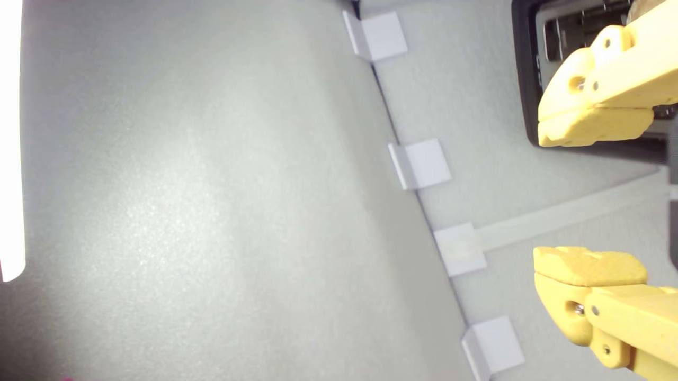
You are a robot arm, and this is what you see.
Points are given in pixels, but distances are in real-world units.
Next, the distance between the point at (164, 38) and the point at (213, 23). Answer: roughly 5.6 centimeters
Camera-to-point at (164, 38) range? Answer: roughly 44.8 centimeters
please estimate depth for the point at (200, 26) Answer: roughly 45.2 centimeters
